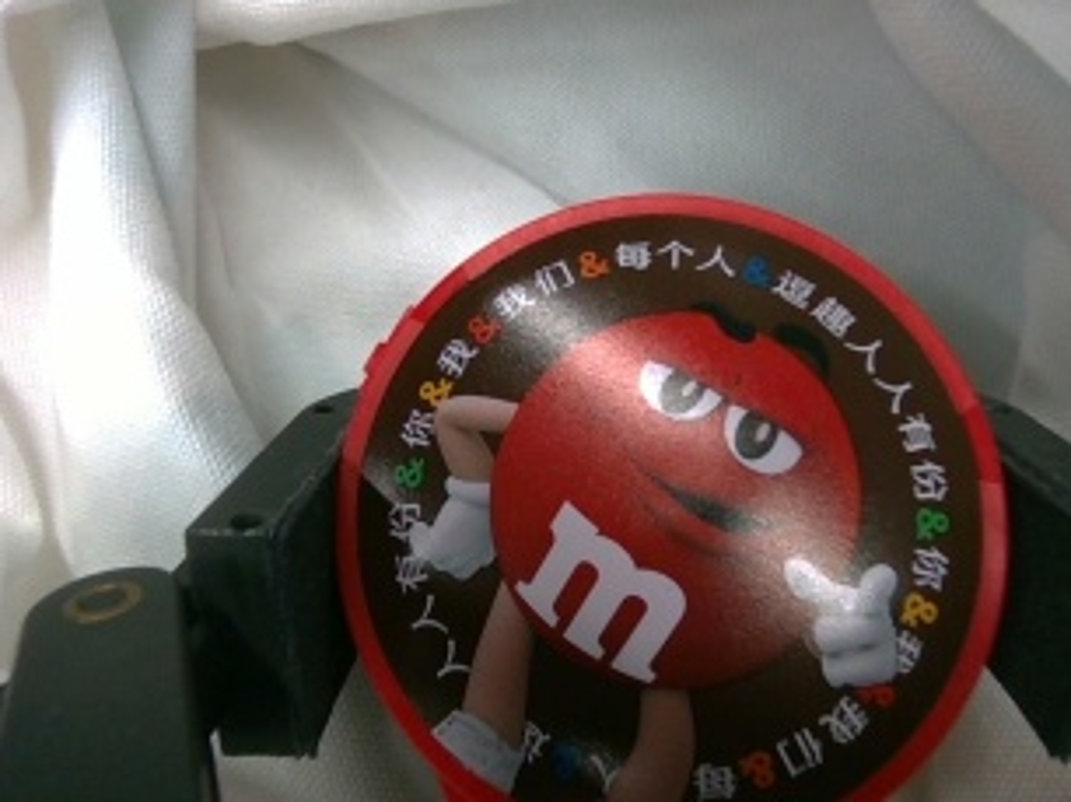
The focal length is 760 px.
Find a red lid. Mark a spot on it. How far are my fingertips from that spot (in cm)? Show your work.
Where the fingertips would meet: at (646, 425), depth ~ 11.2 cm
Red lid: at (673, 495), depth ~ 6.9 cm
Ahead = object depth - fingertip depth = 6.9 - 11.2 = -4.3 cm
Right of the fingertips ~ -0.1 cm
Down from the fingertips ~ 0.4 cm
Total distance = sqrt(ahead**2 + right**2 + down**2) = sqrt((-4.3)**2 + (-0.1)**2 + 0.4**2) = 4.3 cm
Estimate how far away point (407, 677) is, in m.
0.07
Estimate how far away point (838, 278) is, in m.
0.07
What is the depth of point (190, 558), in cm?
6.1
